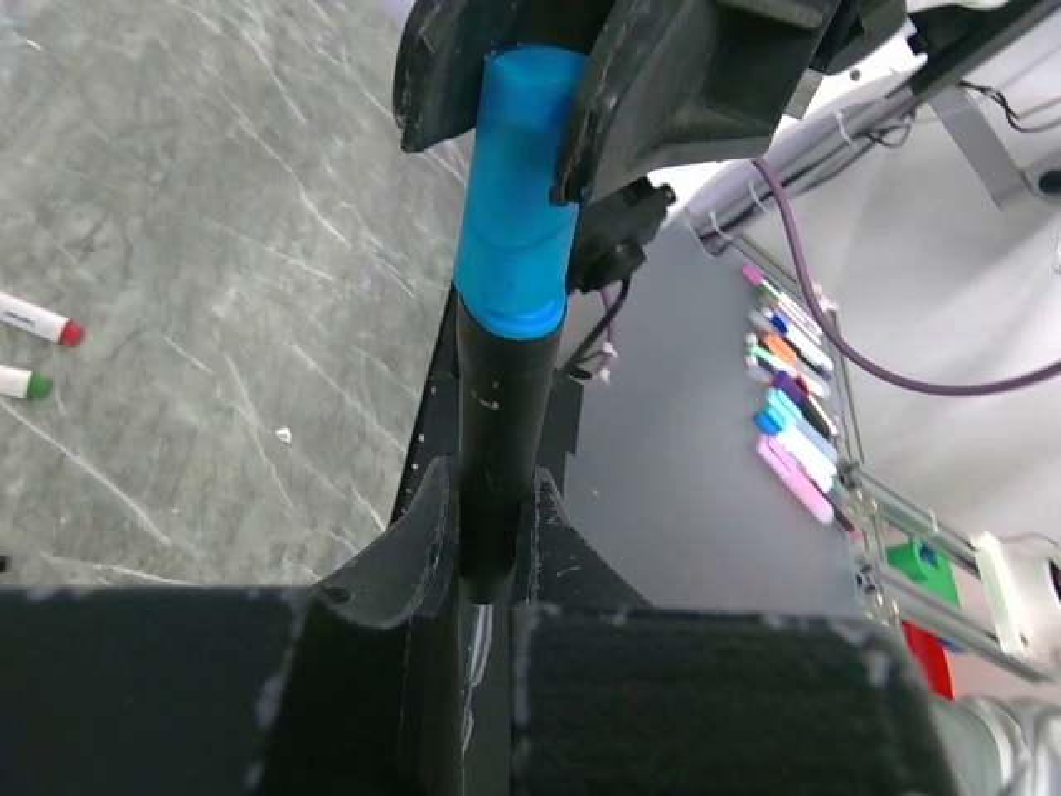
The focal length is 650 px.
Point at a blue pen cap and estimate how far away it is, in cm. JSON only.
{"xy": [514, 249], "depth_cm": 8.5}
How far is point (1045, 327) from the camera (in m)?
1.005
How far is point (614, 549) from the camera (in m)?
0.471
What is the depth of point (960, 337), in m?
1.045
